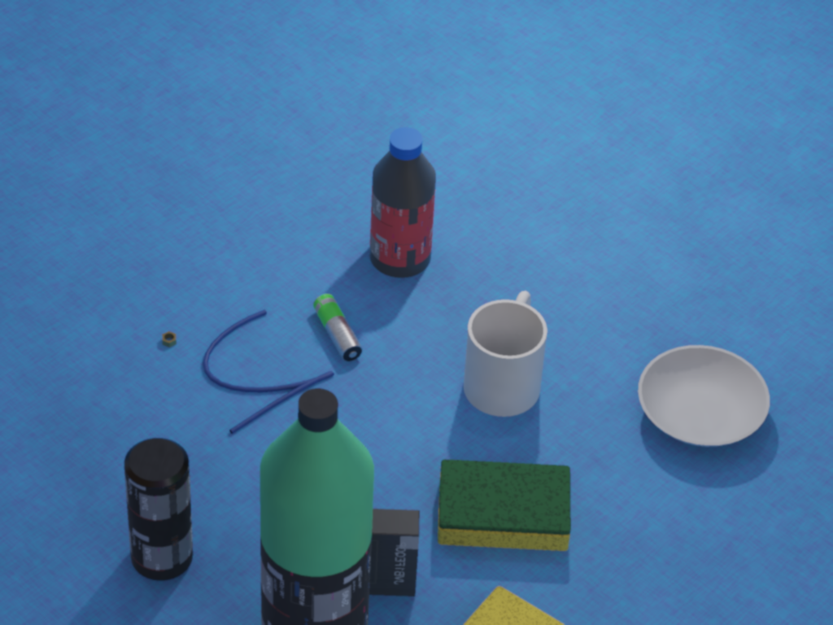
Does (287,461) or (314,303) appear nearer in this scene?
(287,461)

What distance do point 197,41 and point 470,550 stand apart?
0.703 metres

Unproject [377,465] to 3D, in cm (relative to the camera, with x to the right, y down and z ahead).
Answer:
(-3.5, 13.6, 224.6)

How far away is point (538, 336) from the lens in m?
2.282

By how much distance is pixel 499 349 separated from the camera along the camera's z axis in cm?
232.4

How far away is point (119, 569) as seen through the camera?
215.9 cm

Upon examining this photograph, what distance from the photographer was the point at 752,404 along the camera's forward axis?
229.4cm

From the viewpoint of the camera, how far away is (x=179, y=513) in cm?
209.2

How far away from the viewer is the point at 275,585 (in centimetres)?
200.0

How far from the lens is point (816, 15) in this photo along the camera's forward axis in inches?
105.60

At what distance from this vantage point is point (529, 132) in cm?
254.4

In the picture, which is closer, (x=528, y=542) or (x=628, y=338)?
(x=528, y=542)

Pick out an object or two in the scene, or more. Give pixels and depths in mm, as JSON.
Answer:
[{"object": "nut", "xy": [169, 336], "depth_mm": 2337}, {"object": "battery", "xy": [337, 327], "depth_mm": 2328}]

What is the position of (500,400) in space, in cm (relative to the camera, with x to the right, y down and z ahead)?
(7.6, 7.9, 227.4)

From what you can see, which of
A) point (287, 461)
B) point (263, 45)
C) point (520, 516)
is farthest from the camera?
point (263, 45)

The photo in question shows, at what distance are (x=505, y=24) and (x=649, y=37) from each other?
151 mm

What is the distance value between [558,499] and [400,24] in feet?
2.181

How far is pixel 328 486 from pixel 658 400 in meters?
0.489
